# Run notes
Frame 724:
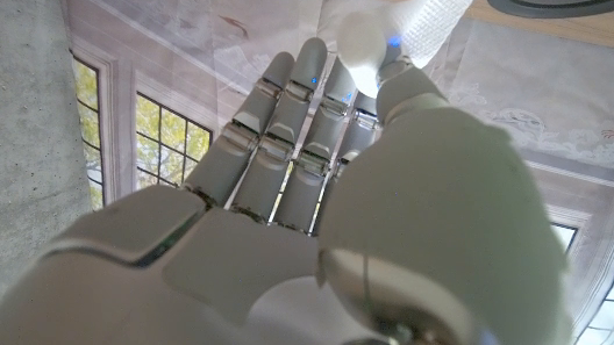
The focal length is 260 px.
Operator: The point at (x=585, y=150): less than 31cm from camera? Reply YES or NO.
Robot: NO
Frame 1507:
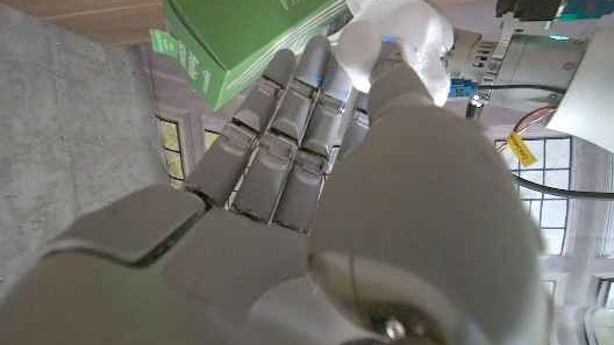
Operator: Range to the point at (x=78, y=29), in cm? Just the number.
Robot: 58.3
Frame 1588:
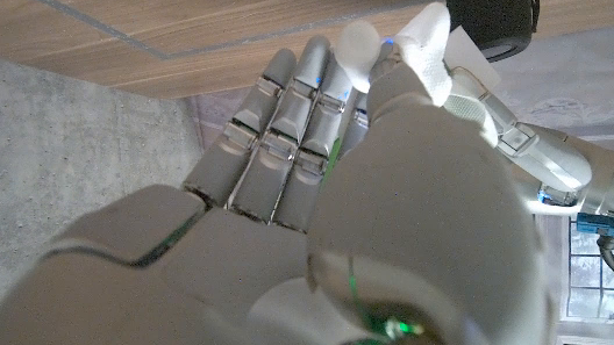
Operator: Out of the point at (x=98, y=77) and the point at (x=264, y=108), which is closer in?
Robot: point at (x=264, y=108)
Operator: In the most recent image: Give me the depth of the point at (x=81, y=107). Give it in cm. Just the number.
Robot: 53.1
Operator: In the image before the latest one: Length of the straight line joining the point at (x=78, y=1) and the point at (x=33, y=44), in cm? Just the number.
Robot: 14.8
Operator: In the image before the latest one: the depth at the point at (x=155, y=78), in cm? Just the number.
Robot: 70.5
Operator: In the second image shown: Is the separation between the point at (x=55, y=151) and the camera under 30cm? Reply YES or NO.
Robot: NO
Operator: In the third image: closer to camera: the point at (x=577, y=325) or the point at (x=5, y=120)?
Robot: point at (x=5, y=120)
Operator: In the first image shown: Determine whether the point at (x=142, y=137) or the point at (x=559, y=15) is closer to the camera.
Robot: point at (x=559, y=15)
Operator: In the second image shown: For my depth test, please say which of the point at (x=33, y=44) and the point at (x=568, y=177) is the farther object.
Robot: point at (x=568, y=177)
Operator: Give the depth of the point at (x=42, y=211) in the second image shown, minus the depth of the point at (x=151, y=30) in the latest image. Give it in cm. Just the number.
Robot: 15.3
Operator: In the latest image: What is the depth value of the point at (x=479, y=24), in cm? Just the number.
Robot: 28.2
